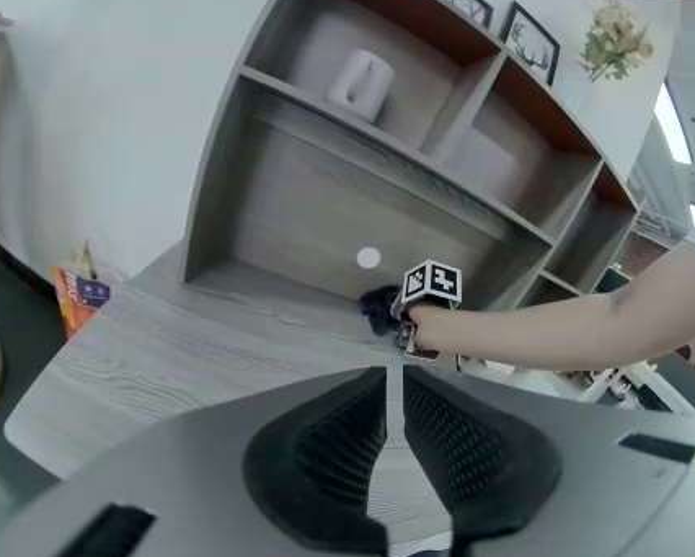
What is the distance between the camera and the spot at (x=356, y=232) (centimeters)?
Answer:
Around 50.5 cm.
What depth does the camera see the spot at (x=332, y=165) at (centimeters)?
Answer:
Around 43.2 cm.
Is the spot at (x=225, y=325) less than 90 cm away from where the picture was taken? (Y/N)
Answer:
Y.
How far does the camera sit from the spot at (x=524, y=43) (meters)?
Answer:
Around 0.268 m.
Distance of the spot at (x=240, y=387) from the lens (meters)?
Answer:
Around 0.312 m.
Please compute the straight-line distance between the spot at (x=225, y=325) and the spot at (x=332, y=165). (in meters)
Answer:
Around 0.327 m.
